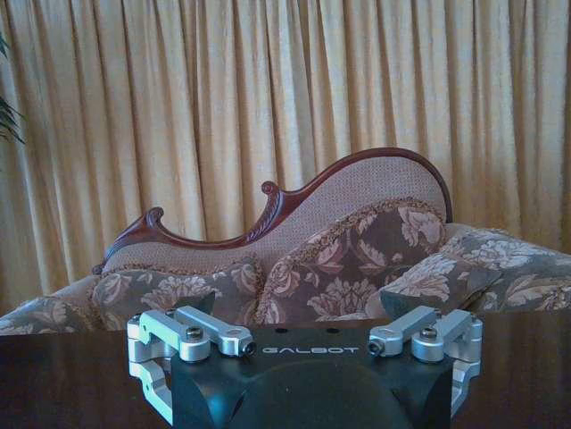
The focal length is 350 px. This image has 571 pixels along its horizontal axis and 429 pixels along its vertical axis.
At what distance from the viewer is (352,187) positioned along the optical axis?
5.091 ft

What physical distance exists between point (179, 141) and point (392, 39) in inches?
55.52

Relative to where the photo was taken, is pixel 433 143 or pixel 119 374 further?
pixel 433 143

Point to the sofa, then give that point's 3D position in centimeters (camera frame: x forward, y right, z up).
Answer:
(357,259), at (132.9, 28.9, -16.1)

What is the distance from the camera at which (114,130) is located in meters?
2.182

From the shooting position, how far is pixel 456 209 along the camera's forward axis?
2.112 m

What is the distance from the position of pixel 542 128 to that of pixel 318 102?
133.5cm

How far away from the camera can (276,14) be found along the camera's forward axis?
2.031 m

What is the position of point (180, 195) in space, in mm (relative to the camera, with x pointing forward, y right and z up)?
(2223, -641, 139)

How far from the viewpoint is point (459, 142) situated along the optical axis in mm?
2069

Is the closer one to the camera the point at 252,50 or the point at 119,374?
the point at 119,374

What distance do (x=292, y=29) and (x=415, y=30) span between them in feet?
2.362

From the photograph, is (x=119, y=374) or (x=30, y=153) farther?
(x=30, y=153)

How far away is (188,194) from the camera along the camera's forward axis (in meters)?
2.185

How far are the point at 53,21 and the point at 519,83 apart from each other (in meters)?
2.822

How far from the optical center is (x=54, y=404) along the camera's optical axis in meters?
0.317

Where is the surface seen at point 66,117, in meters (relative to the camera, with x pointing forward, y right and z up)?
(2.187, -1.358, 0.630)

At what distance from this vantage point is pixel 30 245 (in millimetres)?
2297
